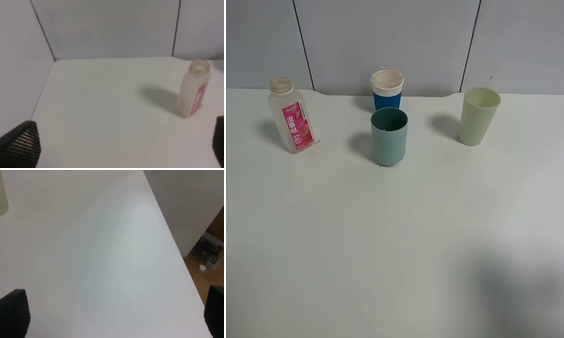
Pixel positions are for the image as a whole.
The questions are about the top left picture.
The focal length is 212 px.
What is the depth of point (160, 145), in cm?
46.7
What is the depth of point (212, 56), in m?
0.690
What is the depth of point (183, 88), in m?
0.459
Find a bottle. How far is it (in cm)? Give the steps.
Location: (194, 91)
Endpoints: (181, 84), (204, 92)
Size in the image = √((204 - 181)² + (92 - 84)²) = 24 px
True size ≈ 5.0 cm
Depth = focal length · true size / size in the image = 212 · 5.0 / 24 = 44.2 cm
